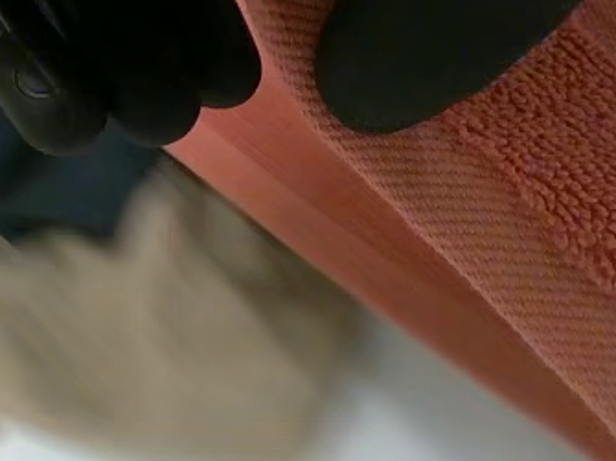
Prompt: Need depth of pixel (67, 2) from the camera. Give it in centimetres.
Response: approx. 11.0 cm

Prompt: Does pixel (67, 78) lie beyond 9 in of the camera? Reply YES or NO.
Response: NO

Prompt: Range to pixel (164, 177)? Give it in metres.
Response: approx. 0.261 m

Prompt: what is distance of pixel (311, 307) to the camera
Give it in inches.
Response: approx. 9.6 in

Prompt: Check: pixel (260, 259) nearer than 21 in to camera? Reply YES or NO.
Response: YES

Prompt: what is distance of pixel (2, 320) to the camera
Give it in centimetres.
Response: approx. 25.1 cm

